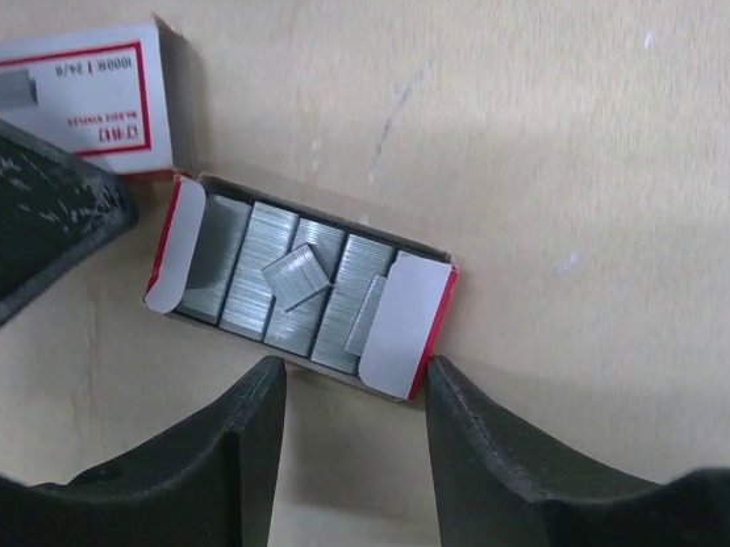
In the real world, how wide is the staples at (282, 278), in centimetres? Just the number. 1.3
